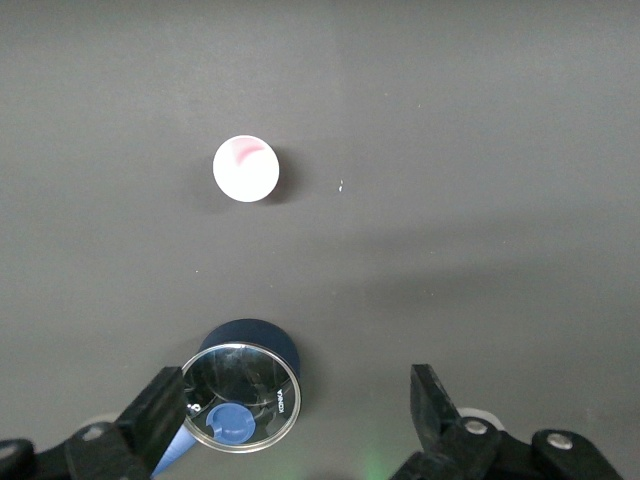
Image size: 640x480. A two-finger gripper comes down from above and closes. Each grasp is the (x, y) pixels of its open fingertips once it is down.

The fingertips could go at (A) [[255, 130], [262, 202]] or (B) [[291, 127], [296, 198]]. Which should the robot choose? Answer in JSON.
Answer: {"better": "A", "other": "misses"}

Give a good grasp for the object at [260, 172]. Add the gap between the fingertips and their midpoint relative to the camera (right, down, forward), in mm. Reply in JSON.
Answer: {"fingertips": [[237, 132], [264, 200]], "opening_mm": 90, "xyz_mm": [-91, -98, 491]}

